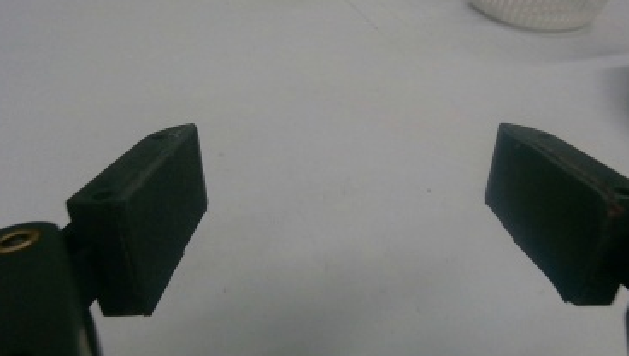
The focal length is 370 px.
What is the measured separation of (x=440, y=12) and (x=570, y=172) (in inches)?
12.34

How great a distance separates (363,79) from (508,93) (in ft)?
0.33

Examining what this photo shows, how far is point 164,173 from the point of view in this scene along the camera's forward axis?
0.08 meters

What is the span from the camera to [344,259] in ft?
0.49

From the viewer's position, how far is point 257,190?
0.17 meters

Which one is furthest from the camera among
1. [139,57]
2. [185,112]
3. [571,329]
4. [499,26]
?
[499,26]

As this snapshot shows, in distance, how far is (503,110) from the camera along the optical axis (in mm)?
233

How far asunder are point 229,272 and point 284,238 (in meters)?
0.03

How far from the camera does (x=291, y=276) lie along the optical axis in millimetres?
144

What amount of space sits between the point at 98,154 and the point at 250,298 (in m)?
0.11

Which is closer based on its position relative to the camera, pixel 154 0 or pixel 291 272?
pixel 291 272

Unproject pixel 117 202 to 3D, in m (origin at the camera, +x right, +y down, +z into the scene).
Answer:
(-0.035, 0.004, 0.067)

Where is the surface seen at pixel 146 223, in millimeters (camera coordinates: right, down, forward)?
(-33, 9, 75)

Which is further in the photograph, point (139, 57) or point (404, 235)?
point (139, 57)

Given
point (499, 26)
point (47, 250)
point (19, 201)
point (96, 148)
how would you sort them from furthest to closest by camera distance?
point (499, 26) > point (96, 148) > point (19, 201) > point (47, 250)

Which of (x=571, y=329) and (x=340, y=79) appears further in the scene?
(x=340, y=79)

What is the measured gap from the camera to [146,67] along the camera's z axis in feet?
0.77

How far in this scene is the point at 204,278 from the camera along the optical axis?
0.14m

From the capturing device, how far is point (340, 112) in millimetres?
219

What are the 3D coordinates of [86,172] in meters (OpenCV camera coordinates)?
(-0.104, -0.003, 0.172)

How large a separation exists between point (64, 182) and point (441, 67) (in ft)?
0.79

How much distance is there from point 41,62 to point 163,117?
97 mm

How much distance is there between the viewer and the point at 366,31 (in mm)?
299
